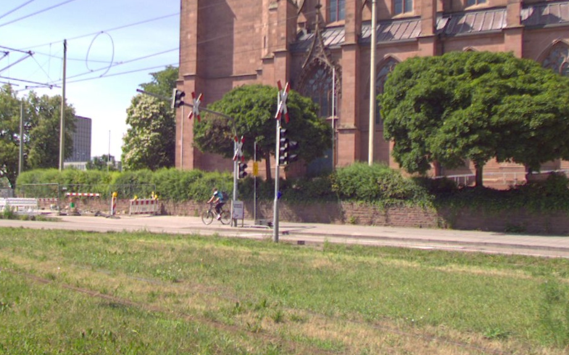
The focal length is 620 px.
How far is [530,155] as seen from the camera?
26.6 metres

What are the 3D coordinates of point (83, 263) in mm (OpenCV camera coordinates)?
(-4614, 1914, 13603)

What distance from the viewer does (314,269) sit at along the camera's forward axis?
44.5ft

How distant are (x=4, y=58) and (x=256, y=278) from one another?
17584 millimetres

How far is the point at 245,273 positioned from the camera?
12698 millimetres

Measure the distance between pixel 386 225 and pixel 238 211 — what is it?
7.31 metres

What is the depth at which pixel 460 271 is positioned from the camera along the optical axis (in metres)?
14.6

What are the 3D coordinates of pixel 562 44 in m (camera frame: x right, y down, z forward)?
(16.44, -7.76, 39.55)

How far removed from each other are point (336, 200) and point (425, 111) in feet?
23.4

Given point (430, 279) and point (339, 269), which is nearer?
point (430, 279)

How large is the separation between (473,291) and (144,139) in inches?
2360

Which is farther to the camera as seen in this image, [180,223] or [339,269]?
[180,223]

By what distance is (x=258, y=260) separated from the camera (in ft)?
51.4

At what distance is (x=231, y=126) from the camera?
1175 inches

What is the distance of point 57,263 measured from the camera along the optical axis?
1345 centimetres

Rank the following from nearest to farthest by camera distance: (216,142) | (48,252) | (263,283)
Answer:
(263,283)
(48,252)
(216,142)

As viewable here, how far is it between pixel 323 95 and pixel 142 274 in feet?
113

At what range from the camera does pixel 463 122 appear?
26.2 meters

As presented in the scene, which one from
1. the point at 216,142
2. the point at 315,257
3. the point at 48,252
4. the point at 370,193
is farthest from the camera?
the point at 216,142

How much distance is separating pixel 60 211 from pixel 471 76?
102ft

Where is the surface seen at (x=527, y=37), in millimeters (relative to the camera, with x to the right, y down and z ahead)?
(14678, -8377, 40211)

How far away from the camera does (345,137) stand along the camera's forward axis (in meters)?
42.5
